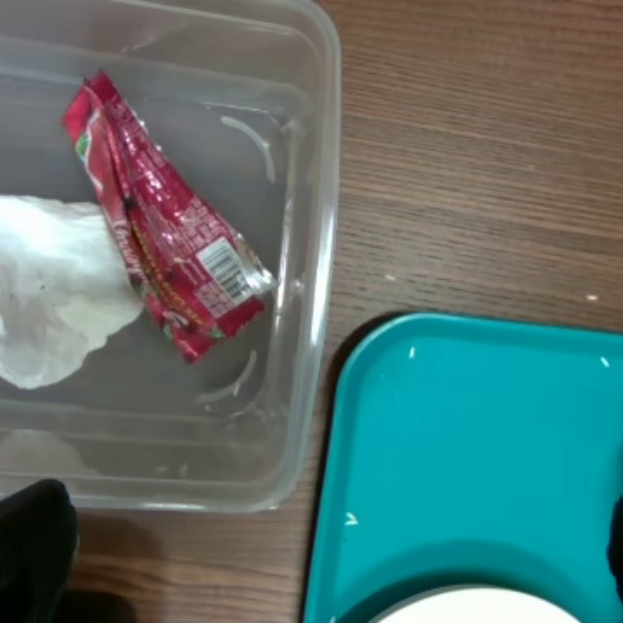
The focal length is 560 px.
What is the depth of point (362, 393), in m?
0.307
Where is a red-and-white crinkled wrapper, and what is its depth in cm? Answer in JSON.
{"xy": [201, 279], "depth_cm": 27.9}
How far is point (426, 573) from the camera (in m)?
0.318
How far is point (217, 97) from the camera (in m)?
0.289
